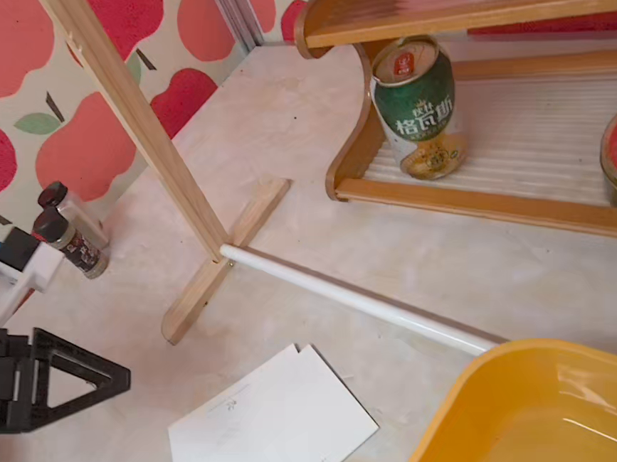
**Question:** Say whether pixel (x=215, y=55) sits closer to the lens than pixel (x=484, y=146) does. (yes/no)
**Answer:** No

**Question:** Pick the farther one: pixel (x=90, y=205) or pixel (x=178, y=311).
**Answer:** Pixel (x=90, y=205)

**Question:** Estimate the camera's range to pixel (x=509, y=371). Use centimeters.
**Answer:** 30.7 centimetres

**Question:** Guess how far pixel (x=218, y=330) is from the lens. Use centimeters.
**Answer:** 48.3 centimetres

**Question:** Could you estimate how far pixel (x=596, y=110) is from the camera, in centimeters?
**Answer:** 48.4 centimetres

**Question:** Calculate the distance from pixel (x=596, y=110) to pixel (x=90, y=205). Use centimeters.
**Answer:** 69.1 centimetres

